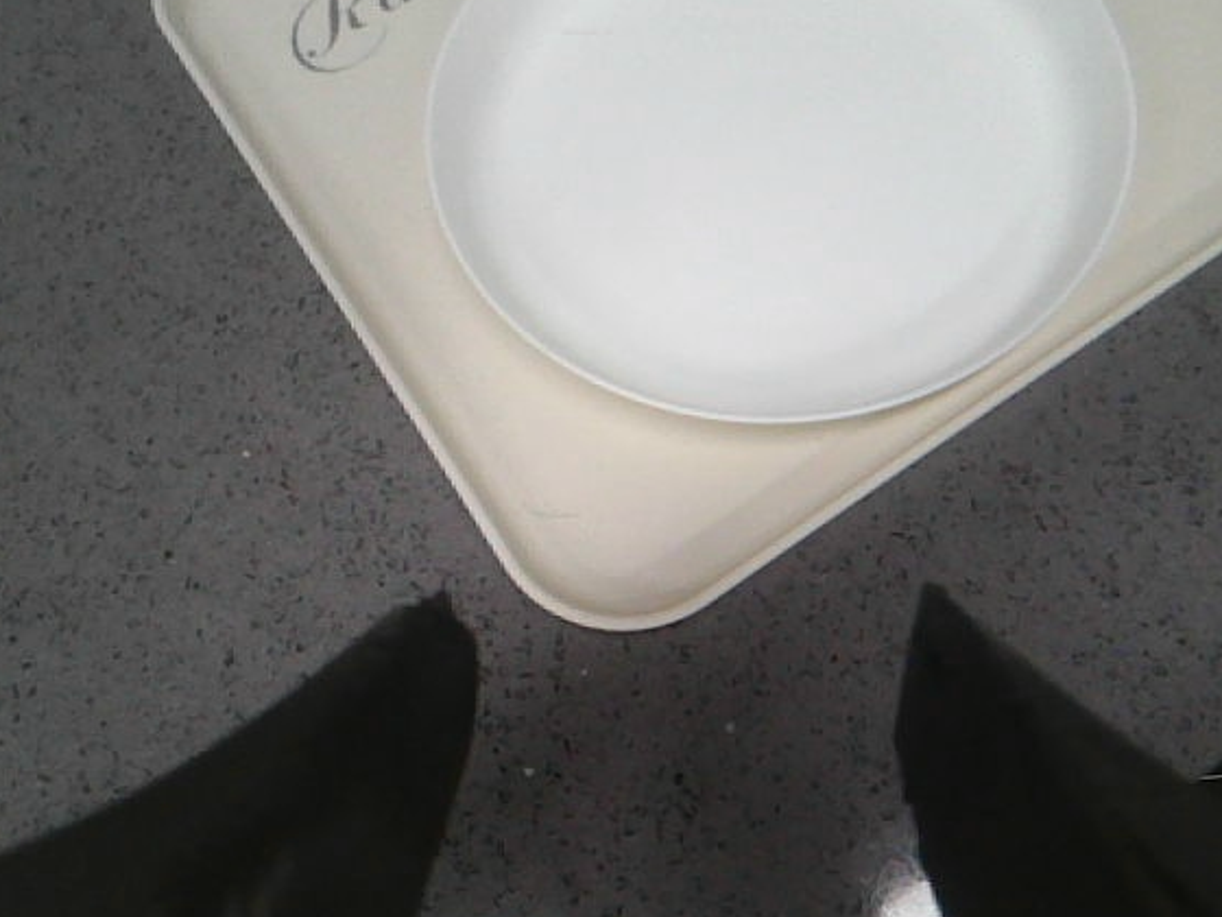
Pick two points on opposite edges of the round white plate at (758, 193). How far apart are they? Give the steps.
Actual size ≈ 17.6 cm
Edge pixels: (435, 193), (1122, 193)
Size in the image = 1122 − 435 = 687 px
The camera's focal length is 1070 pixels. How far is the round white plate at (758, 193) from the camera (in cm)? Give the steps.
Distance = focal length × actual size ÷ size in the image = 1070 × 17.6 ÷ 687 = 27.4 cm
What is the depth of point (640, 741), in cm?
24.4
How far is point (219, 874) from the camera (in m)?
0.070
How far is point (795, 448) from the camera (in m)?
0.266
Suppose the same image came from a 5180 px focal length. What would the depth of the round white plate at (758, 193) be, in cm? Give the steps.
Distance = focal length × actual size ÷ size in the image = 5180 × 17.6 ÷ 687 = 132.7 cm
